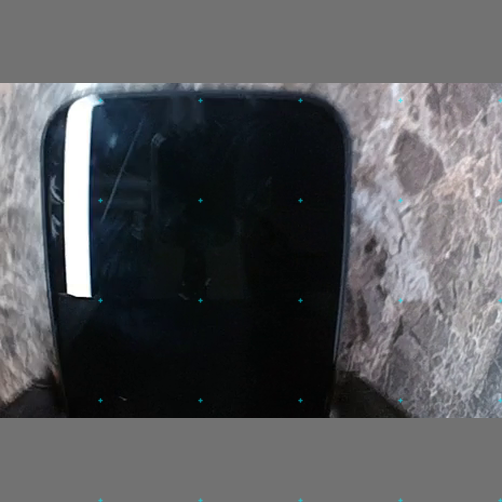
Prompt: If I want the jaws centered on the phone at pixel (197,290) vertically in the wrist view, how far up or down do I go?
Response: 1.3 in up

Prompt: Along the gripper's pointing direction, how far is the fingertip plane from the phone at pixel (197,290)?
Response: 0.4 in

